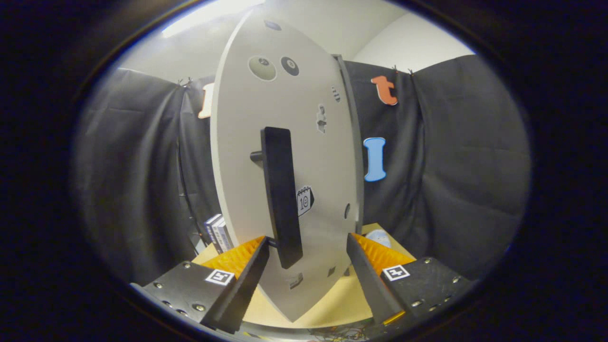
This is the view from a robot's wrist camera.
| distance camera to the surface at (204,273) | 6.3 centimeters. |
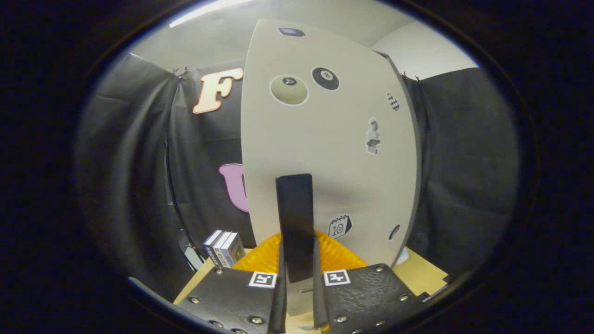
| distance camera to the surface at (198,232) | 65.4 centimeters. |
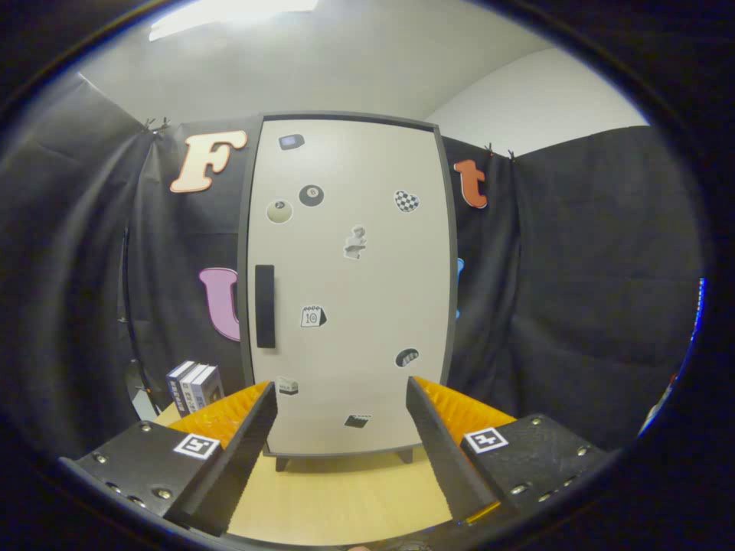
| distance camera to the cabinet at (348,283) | 40.3 centimeters. |
